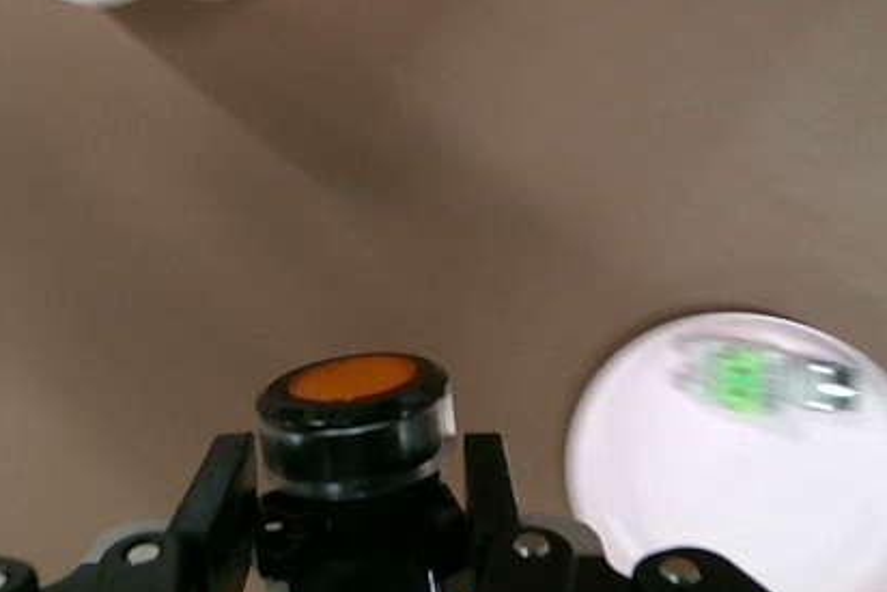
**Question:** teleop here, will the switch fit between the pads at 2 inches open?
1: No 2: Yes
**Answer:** 2

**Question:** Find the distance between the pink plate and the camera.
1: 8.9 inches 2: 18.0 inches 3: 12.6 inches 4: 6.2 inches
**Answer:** 2

